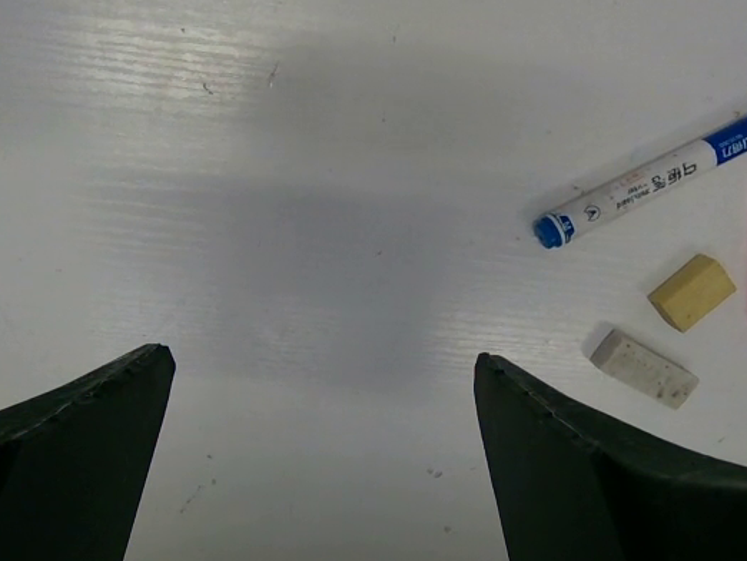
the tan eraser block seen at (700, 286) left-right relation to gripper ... right
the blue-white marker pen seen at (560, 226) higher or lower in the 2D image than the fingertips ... higher
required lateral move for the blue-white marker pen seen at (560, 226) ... right
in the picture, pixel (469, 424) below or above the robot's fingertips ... below
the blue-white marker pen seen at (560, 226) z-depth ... 24.4 cm
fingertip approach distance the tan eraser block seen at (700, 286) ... 9.2 cm
